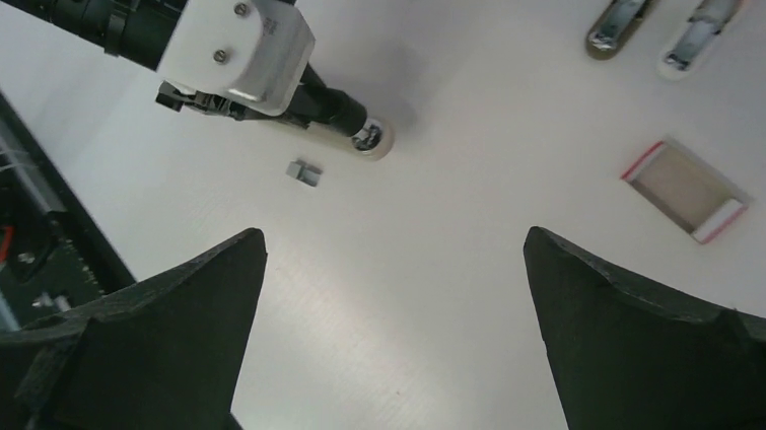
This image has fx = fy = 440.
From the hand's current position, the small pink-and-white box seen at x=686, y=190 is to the right.
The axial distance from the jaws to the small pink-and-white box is 4.1 inches.
